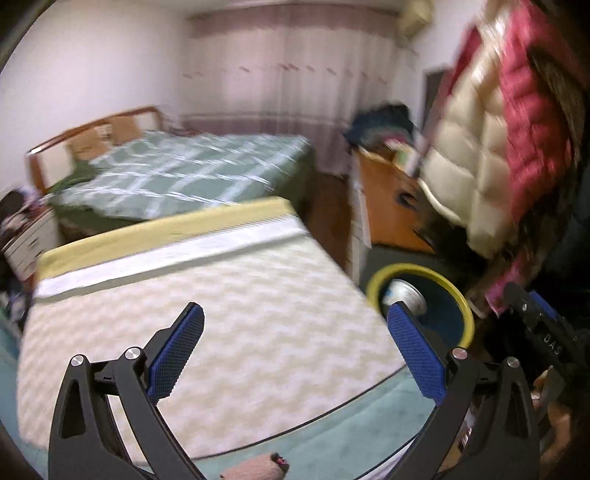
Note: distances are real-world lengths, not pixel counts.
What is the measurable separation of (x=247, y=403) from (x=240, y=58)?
3558mm

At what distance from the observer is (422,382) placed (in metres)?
0.066

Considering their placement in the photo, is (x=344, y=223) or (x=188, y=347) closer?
(x=188, y=347)

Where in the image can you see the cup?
[404, 295]

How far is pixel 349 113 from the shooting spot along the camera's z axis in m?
2.542

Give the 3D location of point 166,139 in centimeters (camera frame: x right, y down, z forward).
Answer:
(-149.8, -123.1, 218.1)

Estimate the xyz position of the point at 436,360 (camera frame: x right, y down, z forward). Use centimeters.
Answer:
(5.3, 4.3, 6.2)

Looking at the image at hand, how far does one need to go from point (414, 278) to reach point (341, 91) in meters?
2.854

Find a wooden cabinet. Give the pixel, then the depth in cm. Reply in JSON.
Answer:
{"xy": [387, 199], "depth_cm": 107.5}

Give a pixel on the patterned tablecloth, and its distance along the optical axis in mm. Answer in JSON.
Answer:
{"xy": [258, 295], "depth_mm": 315}

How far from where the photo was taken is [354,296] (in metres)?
0.319

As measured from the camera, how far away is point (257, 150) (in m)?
1.644

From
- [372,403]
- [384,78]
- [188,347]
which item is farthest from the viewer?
[384,78]

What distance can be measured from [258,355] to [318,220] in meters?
1.872

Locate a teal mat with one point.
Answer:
(350, 439)

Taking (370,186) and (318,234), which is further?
(318,234)

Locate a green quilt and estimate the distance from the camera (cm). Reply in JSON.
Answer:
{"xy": [192, 174], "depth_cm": 117.4}

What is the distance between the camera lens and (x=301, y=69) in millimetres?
2335

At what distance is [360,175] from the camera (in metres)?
1.367

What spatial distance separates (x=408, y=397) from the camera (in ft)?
0.624

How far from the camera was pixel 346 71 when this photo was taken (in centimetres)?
223.9

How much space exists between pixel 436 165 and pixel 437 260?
1.242 ft
